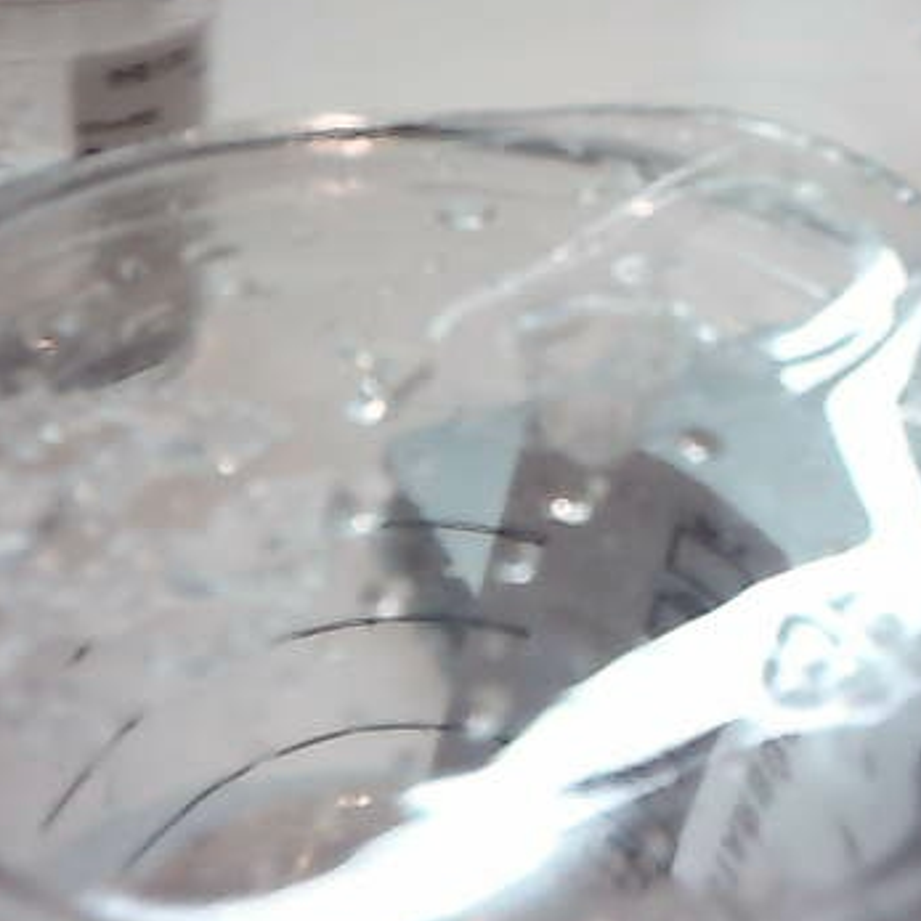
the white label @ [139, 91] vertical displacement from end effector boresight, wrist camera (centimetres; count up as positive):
0.6
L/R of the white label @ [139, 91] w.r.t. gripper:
left
